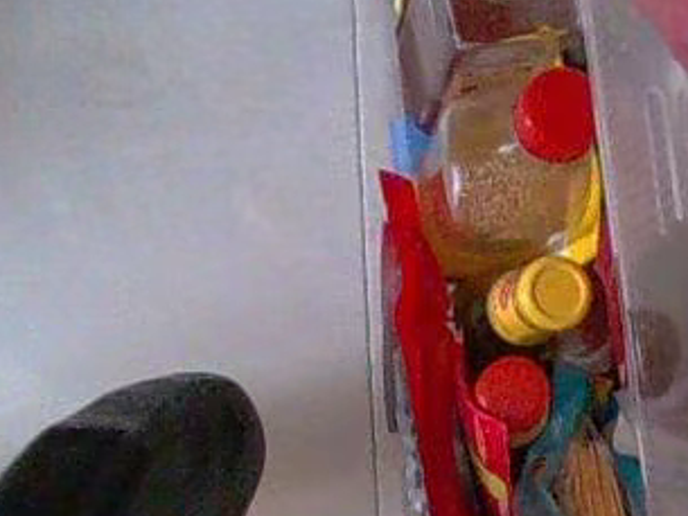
Measured from the camera, point column 353, row 388 is 723 millimeters away.
The scene depth at point column 510, row 156 is 376 millimeters.
Comparing point column 131, row 165 and point column 585, row 314, the more distant object is point column 131, row 165.
